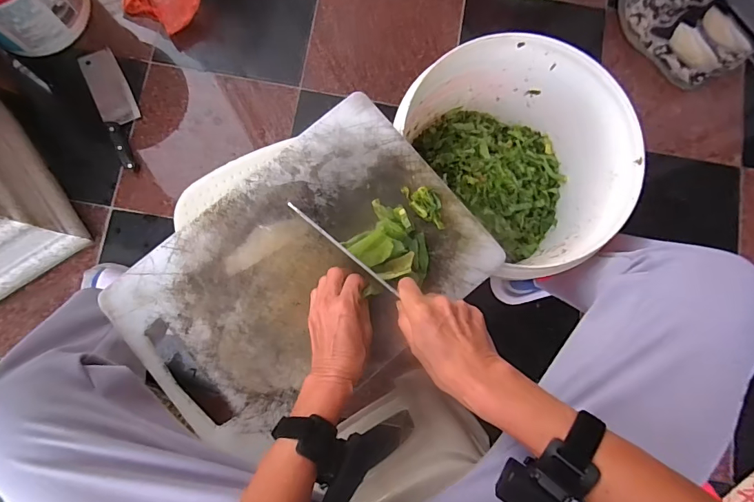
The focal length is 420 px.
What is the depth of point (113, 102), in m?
0.809
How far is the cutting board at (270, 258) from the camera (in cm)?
48.4
